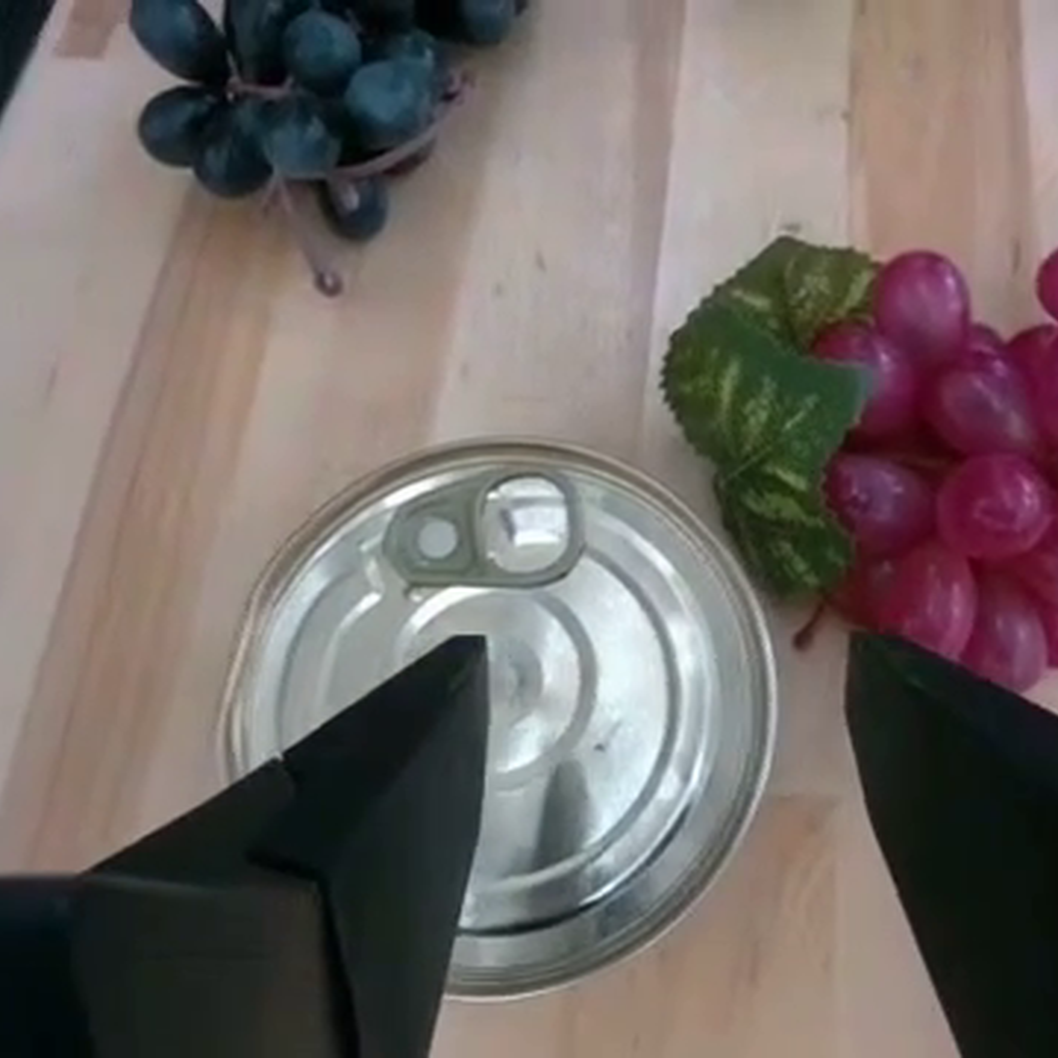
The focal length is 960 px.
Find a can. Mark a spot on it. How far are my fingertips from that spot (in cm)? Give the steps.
Where the fingertips would meet: pixel (690, 684), depth ≈ 10.9 cm
Can: pixel (515, 542), depth ≈ 16.0 cm
Ahead = object depth - fingertip depth = 16.0 - 10.9 = 5.1 cm
Right of the fingertips ≈ -2.4 cm
Down from the fingertips ≈ -1.5 cm
Distance = √(ahead² + right² + down²) = √(5.1² + (-2.4)² + (-1.5)²) = 5.8 cm
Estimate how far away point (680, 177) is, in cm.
23.6
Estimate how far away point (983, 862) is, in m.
0.078
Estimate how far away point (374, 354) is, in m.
0.224
